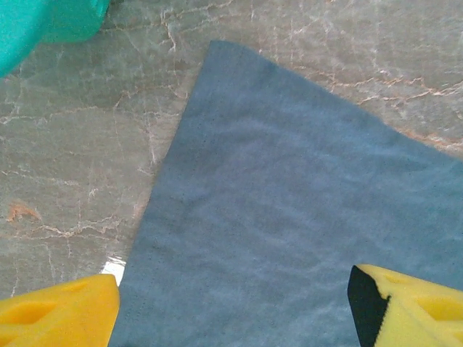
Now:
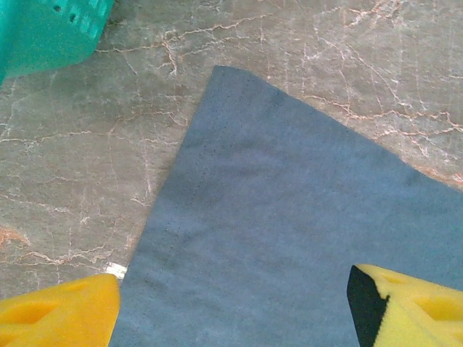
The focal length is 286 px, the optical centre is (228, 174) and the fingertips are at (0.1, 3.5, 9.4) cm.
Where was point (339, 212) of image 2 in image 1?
[330, 173]
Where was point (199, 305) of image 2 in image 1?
[205, 269]
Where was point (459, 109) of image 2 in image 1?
[431, 75]
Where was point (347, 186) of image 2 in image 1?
[336, 149]
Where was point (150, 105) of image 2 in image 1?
[152, 80]
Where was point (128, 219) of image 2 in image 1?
[134, 189]
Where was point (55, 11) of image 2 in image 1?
out of view
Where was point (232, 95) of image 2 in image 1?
[227, 67]
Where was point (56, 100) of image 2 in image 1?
[63, 78]
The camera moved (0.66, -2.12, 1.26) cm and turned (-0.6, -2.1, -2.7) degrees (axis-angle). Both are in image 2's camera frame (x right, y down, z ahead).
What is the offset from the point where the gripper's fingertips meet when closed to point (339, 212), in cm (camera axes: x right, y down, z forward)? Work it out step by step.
Match in image 1: (330, 173)
Lens distortion: small
With the camera's turn undone = (330, 173) rotated by (0.6, 2.1, 2.7) degrees = (342, 175)
Parallax in y = 175 - 212 = -37 px
Pixels from centre = 175 - 174 = 1 px
Depth = (focal length * move down - pixels from centre * move ahead) / parallax = (286 * (-2.12) - 1 * 1.26) / (-37) = (-606.32 - 1.26) / (-37) = -607.58 / (-37) = 16.4 cm
Right of the camera = (x - centre x) * depth / focal length = (339 - 228) * 16.4 / 286 = 6.4 cm
Down from the camera = (y - centre y) * depth / focal length = (212 - 174) * 16.4 / 286 = 2.2 cm
Offset = (right, down, depth) - fingertips = (6.4, 2.2, 16.4) - (0.1, 3.5, 9.4) = (6.3, -1.3, 7.0) cm
Is that point where the fingertips would close? no
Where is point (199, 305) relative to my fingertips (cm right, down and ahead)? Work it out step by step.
Match in image 1: (205, 269)
Lens distortion: small
With the camera's turn undone = (205, 269) rotated by (0.6, 2.1, 2.7) degrees = (211, 265)
Parallax in y = 265 - 305 = -40 px
Pixels from centre = 265 - 174 = 91 px
Depth = (focal length * move down - pixels from centre * move ahead) / parallax = (286 * (-2.12) - 91 * 1.26) / (-40) = (-606.32 - 114.66) / (-40) = -720.98 / (-40) = 18.0 cm
Right of the camera = (x - centre x) * depth / focal length = (199 - 228) * 18.0 / 286 = -1.8 cm
Down from the camera = (y - centre y) * depth / focal length = (305 - 174) * 18.0 / 286 = 8.2 cm
Offset = (right, down, depth) - fingertips = (-1.8, 8.2, 18.0) - (0.1, 3.5, 9.4) = (-1.9, 4.7, 8.6) cm
Is that point where the fingertips would close? no
